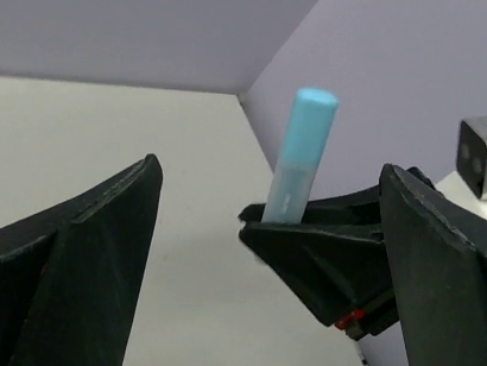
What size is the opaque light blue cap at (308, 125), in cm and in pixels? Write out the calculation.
Actual span ≈ 4.4 cm
Endpoints: (297, 164), (320, 89)
Apparent span = √((320 - 297)² + (164 - 89)²) = 78 px
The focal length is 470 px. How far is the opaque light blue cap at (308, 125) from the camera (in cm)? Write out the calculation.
Distance from the camera = focal length × actual span / apparent span = 470 × 4.4 / 78 = 26.5 cm
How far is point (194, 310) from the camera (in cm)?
70.6
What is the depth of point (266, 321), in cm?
76.9
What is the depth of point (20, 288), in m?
0.073
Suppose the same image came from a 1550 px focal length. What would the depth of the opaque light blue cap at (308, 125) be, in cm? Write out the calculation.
Distance from the camera = focal length × actual span / apparent span = 1550 × 4.4 / 78 = 87.4 cm
